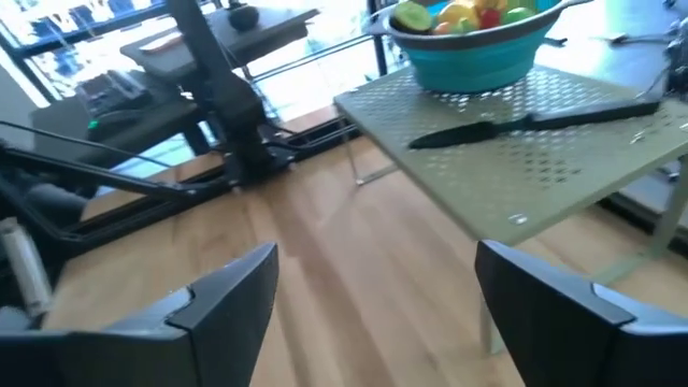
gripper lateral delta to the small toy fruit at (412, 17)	Right 6.0 centimetres.
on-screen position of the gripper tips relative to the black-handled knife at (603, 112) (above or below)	Below.
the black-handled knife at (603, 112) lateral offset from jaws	Right 20.9 centimetres.
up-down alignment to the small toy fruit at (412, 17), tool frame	Up 10.5 centimetres.
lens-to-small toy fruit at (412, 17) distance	40.3 centimetres.
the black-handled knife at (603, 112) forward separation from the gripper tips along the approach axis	21.2 centimetres.
